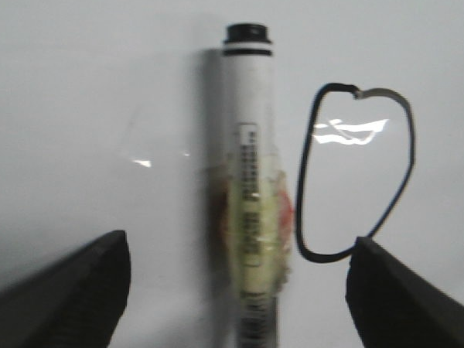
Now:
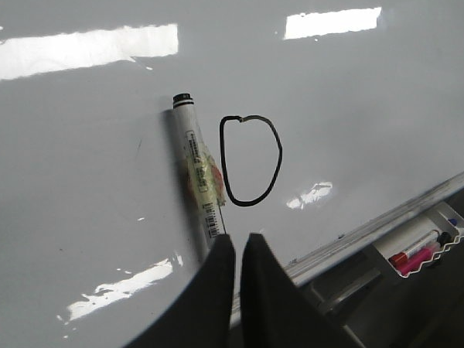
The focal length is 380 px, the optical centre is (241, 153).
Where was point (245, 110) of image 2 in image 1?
[371, 75]
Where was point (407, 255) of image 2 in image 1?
out of view
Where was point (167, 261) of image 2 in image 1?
out of view
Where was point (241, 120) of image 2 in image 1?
[358, 95]
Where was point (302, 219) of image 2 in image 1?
hidden
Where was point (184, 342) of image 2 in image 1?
on the gripper
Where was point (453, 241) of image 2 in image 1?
out of view
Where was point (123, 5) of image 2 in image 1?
out of view
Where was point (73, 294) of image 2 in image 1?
out of view
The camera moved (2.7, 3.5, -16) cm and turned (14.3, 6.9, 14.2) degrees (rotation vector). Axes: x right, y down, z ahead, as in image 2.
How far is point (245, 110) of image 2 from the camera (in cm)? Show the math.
Match in image 1: (371, 75)
Lens distortion: small
With the camera's turn undone = (371, 75) rotated by (-14.3, -6.9, -14.2) degrees = (309, 149)
Shift in x = 309 - 245 = 64 px
Pixels from centre = 309 - 241 = 68 px
Depth = (focal length · move right - pixels from centre · move ahead) / shift = (380 · 2.7 - 68 · (-16)) / 64 = (1026 - (-1088)) / 64 = 2114 / 64 = 33.0 cm
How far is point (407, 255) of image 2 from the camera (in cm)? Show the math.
Match in image 1: out of view, so can't triangulate
Estimated depth ≈ 61.0 cm
